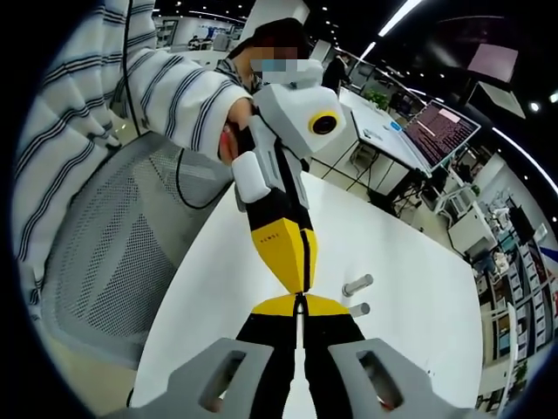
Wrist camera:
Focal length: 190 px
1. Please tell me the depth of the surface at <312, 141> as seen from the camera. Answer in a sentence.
From the lens, the surface at <312, 141> is about 0.163 meters away.
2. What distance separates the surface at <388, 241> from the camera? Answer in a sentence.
From the viewpoint of this photo, the surface at <388, 241> is 0.452 meters away.
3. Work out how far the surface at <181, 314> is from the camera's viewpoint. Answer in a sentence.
The camera is separated from the surface at <181, 314> by 0.199 meters.
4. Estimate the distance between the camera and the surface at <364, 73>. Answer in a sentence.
From the viewpoint of this photo, the surface at <364, 73> is 3.505 meters away.
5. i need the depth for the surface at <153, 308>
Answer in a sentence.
Looking through the camera, the surface at <153, 308> is about 0.210 meters away.
